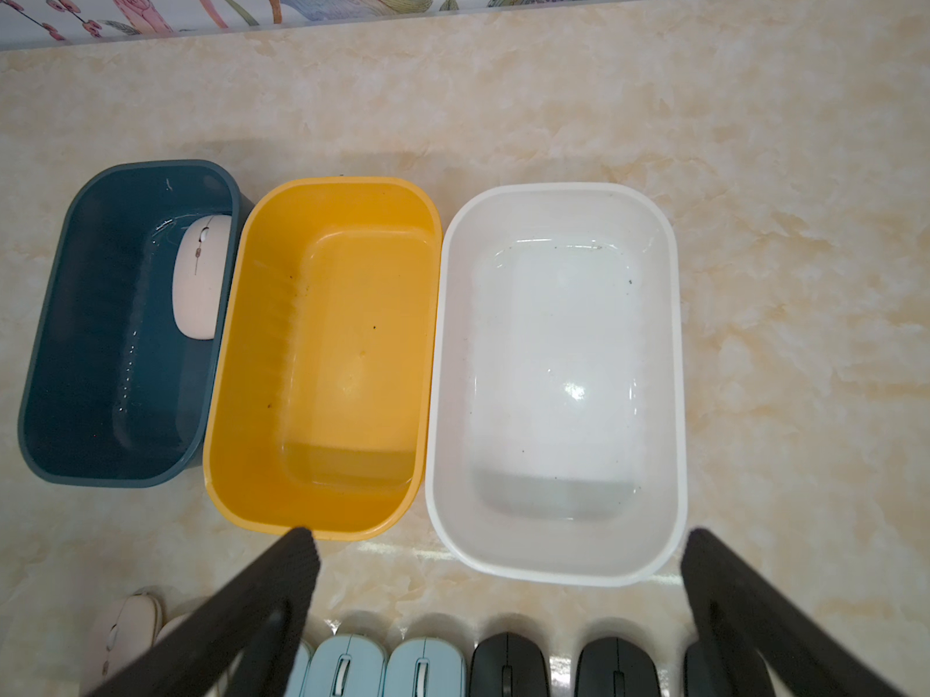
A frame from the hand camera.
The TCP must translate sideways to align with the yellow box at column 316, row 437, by 16cm left.
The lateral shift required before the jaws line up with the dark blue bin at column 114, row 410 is 35cm left.
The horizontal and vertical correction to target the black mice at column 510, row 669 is 1cm right and 22cm down.
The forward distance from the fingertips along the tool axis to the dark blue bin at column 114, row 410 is 22cm.
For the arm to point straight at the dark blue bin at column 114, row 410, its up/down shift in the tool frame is 13cm down.
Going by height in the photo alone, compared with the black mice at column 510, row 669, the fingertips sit higher.
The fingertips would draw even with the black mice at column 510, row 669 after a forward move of 8cm.
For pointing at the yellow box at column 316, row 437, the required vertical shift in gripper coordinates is down.
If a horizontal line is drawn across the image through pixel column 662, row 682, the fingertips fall above it.
